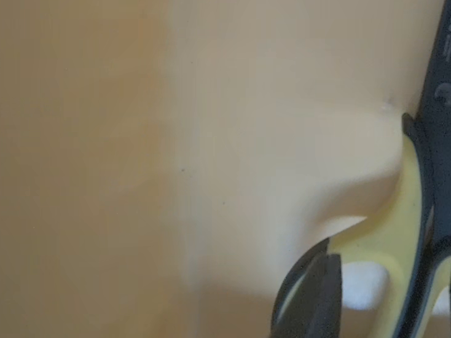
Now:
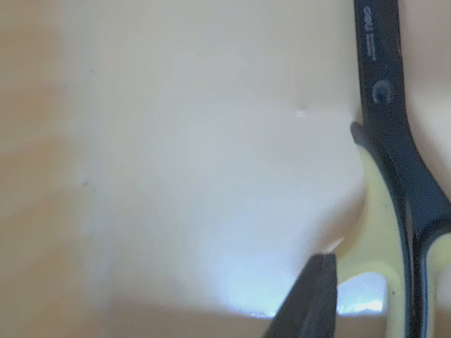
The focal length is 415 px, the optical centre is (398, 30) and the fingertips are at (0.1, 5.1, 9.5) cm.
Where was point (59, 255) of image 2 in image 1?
[158, 239]
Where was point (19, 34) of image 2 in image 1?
[132, 25]
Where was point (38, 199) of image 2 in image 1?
[145, 180]
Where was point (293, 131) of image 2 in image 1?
[367, 126]
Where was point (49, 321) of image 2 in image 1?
[149, 296]
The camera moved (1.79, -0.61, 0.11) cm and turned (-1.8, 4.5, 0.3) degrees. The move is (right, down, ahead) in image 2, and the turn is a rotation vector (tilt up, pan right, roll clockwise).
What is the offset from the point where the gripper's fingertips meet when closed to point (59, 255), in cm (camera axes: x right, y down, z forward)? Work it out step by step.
Match in image 1: (158, 239)
Lens distortion: small
Without the rotation = (158, 239) rotated by (1.8, -4.5, -0.3) degrees = (118, 234)
Parallax in x = 118 − 59 = 59 px
Pixels from centre = 118 − 398 = -280 px
Depth = (focal length × move right − pixels from centre × move ahead) ÷ parallax = (415 × 1.79 − (-280) × 0.11) ÷ 59 = (742.85 − (-30.8)) ÷ 59 = 773.65 ÷ 59 = 13.1 cm
Right of the camera ≈ -10.7 cm
Down from the camera ≈ 6.6 cm
Offset = (right, down, depth) − fingertips = (-10.7, 6.6, 13.1) − (0.1, 5.1, 9.5) = (-10.8, 1.5, 3.6) cm
If I closed now, would that point be between the fingertips? no
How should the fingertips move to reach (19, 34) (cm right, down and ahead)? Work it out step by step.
Match in image 1: (132, 25)
Lens distortion: small
Without the rotation = (132, 25) rotated by (1.8, -4.5, -0.3) degrees = (83, 13)
Parallax in x = 83 − 19 = 64 px
Pixels from centre = 83 − 398 = -315 px
Depth = (focal length × move right − pixels from centre × move ahead) ÷ parallax = (415 × 1.79 − (-315) × 0.11) ÷ 64 = (742.85 − (-34.65)) ÷ 64 = 777.5 ÷ 64 = 12.1 cm
Right of the camera = (x − centre x) × depth ÷ focal length = (19 − 398) × 12.1 ÷ 415 = -11.1 cm
Down from the camera = (y − centre y) × depth ÷ focal length = (34 − 30) × 12.1 ÷ 415 = 0.1 cm
Offset = (right, down, depth) − fingertips = (-11.1, 0.1, 12.1) − (0.1, 5.1, 9.5) = (-11.2, -5.0, 2.6) cm
If I closed now, would that point be between the fingertips? no
